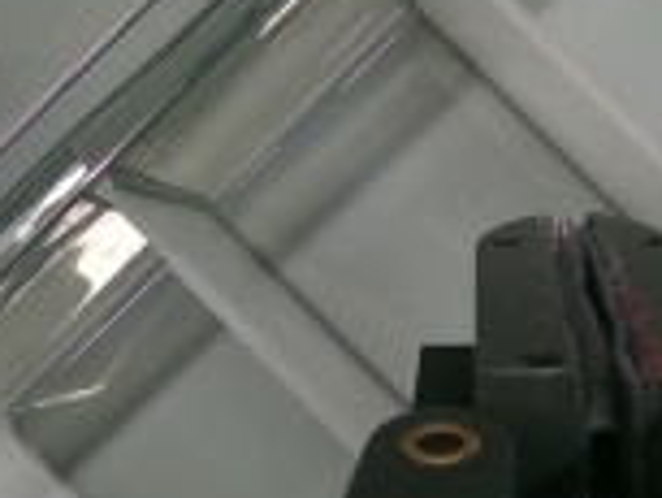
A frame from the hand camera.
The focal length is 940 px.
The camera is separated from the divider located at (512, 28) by 4.4 inches.
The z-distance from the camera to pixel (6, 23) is 5.7 inches.
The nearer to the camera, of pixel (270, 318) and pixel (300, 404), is pixel (270, 318).
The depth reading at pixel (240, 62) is 6.0 inches.
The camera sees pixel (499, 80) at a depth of 5.6 inches.
